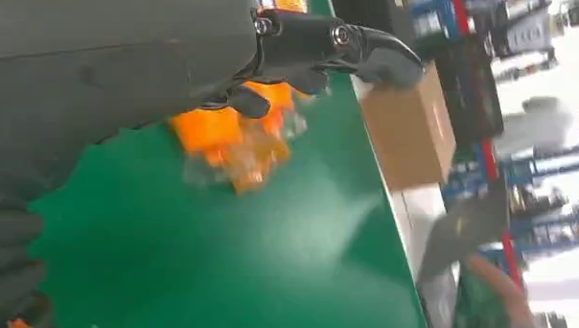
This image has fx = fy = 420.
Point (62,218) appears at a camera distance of 286 millimetres.
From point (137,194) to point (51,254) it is 83 millimetres.
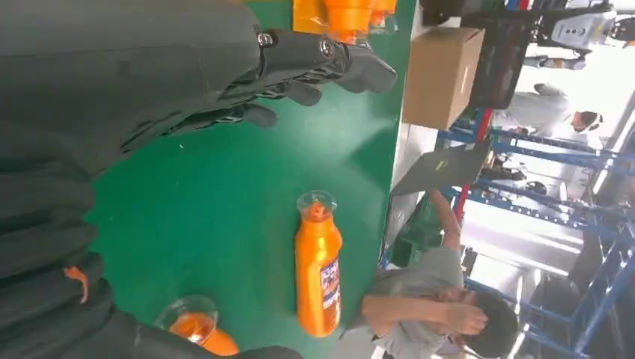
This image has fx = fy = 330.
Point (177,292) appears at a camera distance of 345 millimetres.
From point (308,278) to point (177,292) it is 244 millimetres.
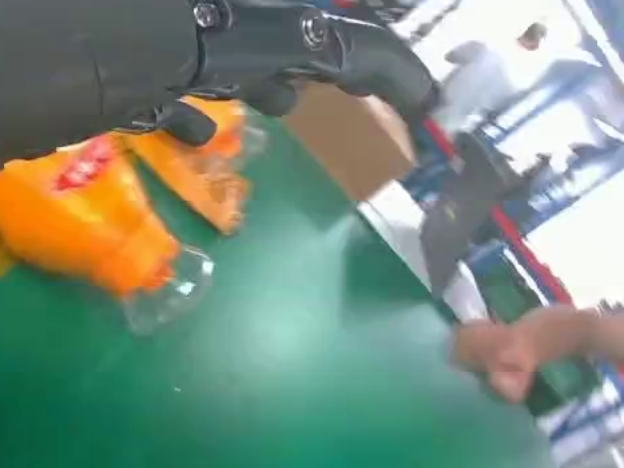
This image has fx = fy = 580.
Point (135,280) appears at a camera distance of 305 millimetres.
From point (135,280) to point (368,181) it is 731 millimetres.
